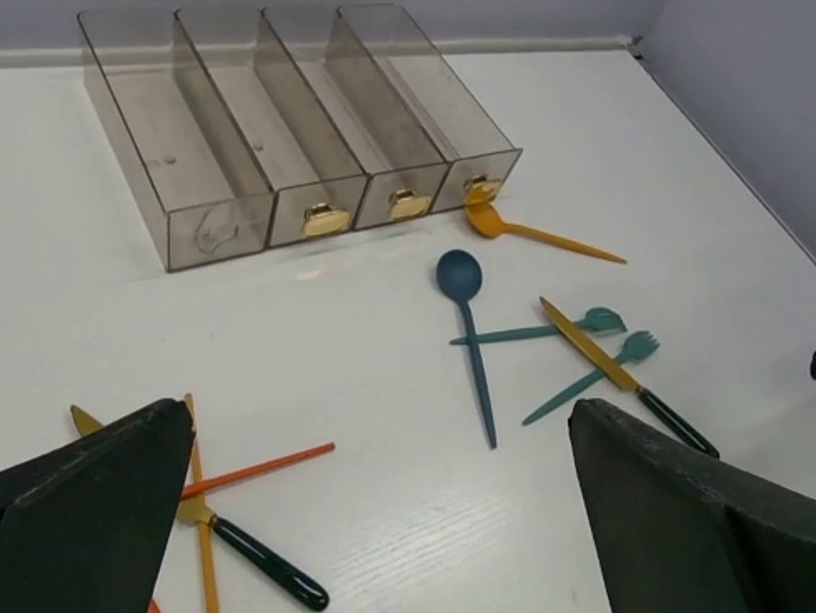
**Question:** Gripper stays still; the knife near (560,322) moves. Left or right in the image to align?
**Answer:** Left

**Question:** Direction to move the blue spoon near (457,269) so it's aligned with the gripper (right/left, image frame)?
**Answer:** Left

